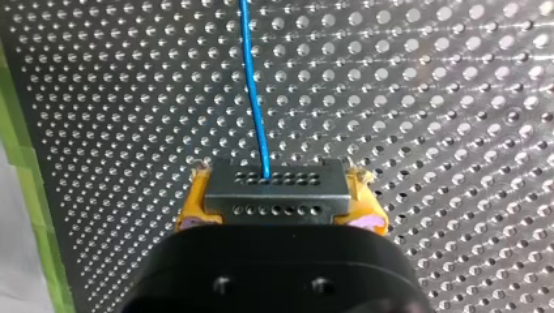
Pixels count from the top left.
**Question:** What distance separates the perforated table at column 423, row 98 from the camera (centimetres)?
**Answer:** 28.9cm

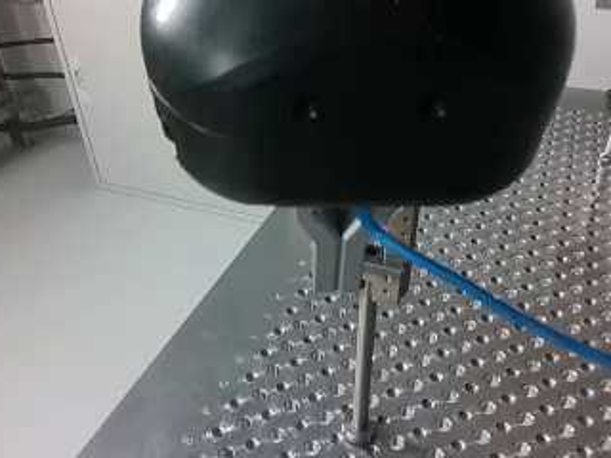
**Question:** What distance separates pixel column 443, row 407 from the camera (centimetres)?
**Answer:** 32.3cm

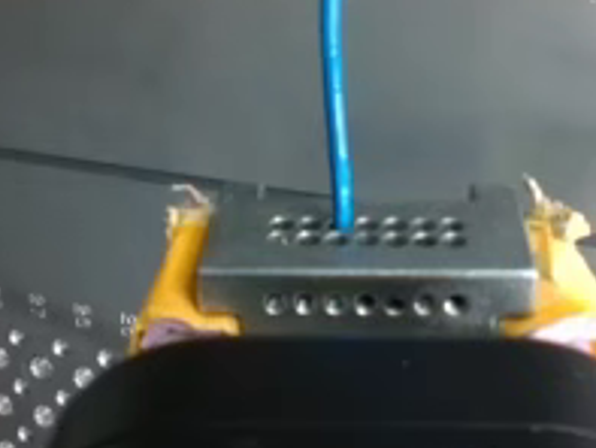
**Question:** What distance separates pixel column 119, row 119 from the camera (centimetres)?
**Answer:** 29.9cm

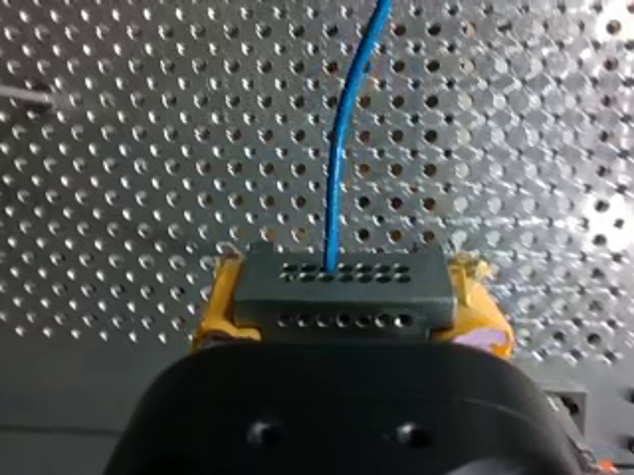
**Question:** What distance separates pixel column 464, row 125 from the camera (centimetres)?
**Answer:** 34.9cm

